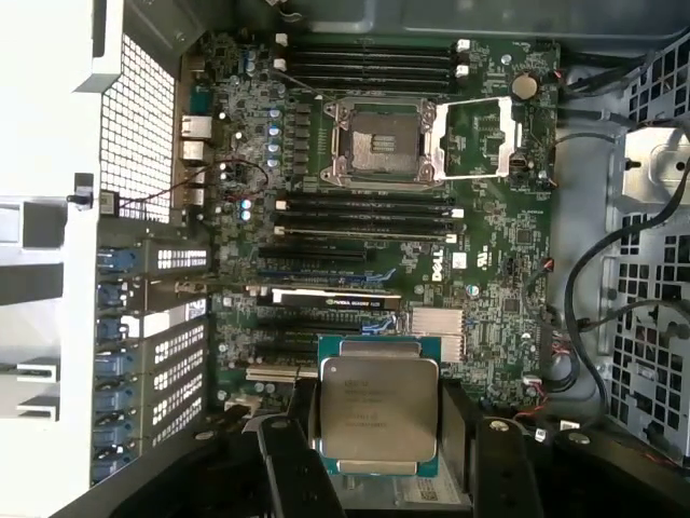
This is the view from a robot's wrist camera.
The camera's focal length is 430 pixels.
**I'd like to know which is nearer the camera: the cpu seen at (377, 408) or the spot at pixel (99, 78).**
the cpu seen at (377, 408)

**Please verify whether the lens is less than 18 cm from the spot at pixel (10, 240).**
no

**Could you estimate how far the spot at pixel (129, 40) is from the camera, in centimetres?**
26.1 cm

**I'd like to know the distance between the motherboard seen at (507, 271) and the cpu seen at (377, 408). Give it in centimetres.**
24.2 cm

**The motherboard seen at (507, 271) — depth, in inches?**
14.1 in

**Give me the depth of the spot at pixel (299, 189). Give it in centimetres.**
36.1 cm

